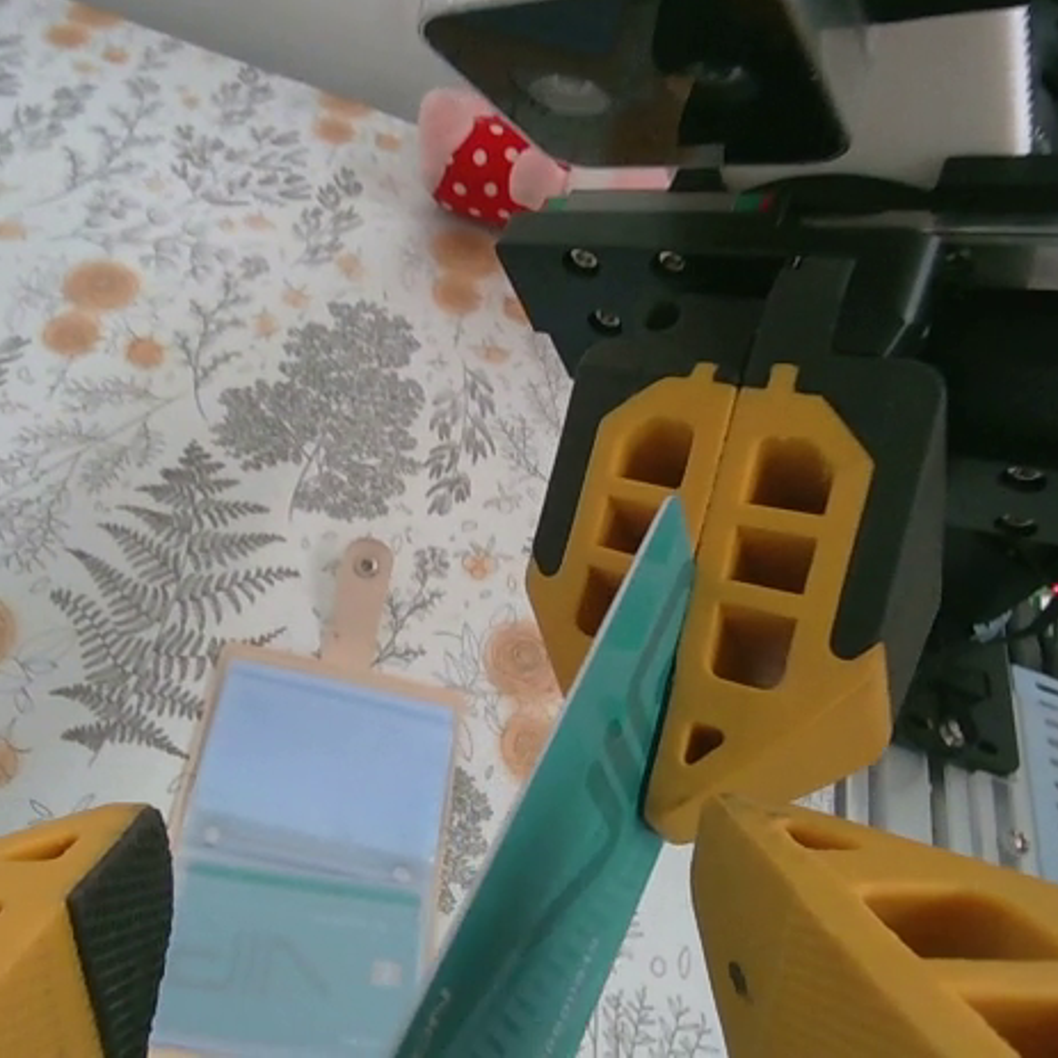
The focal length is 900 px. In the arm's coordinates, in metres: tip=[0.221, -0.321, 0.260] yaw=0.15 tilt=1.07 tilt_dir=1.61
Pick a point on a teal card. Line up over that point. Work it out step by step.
Teal card: pixel (567, 853)
Where the gripper would land: (287, 1054)
Gap right in the picture ≈ 0.019 m
Gap up in the picture ≈ 0.002 m
Picture right, in the arm's axes = (cos(yaw), sin(yaw)) = (cos(0.15), sin(0.15)) = (0.989, 0.149)
Picture up, in the arm's axes = (-sin(yaw), cos(yaw)) = (-0.149, 0.989)
Move = gap right · picture right + gap up · picture up = 0.019 · (0.989, 0.149) + 0.002 · (-0.149, 0.989) = (0.018, 0.005) m
Goal = tip + move = (0.221, -0.321) + (0.018, 0.005) = (0.239, -0.316) m
Distance to move = √(0.018² + 0.005²) = 0.019 m
Already lined up (within 0.02 m)? 0.019 < 0.02, so yes
